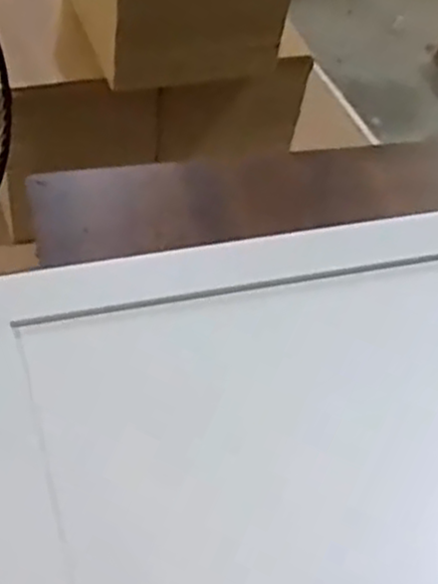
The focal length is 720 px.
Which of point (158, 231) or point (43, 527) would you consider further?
point (158, 231)

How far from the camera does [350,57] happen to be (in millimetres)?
2515

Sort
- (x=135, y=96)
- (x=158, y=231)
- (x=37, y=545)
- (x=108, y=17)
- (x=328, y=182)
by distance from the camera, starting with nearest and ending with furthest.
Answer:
1. (x=37, y=545)
2. (x=158, y=231)
3. (x=328, y=182)
4. (x=108, y=17)
5. (x=135, y=96)

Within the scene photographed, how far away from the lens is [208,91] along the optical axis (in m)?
1.51

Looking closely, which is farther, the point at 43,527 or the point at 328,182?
the point at 328,182

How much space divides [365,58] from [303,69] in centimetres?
105.4

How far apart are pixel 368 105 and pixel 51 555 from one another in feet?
7.15

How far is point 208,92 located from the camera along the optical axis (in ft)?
4.96

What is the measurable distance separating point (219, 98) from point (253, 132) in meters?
0.12

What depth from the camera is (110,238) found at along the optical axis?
755mm

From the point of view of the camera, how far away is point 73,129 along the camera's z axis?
1.48 meters

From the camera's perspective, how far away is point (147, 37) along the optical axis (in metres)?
1.38

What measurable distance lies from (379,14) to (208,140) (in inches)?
53.14

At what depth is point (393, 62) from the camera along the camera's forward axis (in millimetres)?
2510

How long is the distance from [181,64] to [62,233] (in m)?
0.79

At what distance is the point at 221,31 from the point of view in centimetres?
142.2

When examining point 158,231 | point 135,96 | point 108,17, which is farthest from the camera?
point 135,96

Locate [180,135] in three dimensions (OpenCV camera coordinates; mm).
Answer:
(-86, -319, 1564)

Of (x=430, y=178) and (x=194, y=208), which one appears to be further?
(x=430, y=178)

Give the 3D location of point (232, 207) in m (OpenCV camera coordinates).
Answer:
(0.011, -0.087, 0.794)

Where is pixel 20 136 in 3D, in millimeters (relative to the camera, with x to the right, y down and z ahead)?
(-392, -301, 1428)

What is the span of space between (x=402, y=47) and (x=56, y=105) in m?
1.47

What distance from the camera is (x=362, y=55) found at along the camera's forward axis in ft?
8.28
